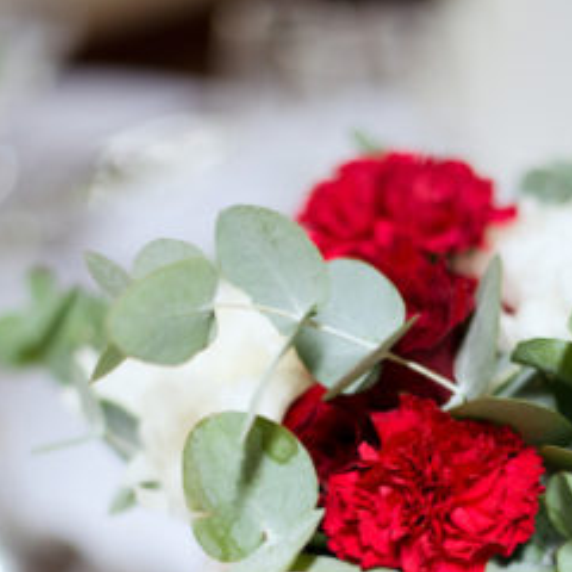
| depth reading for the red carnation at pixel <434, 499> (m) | 0.453 |
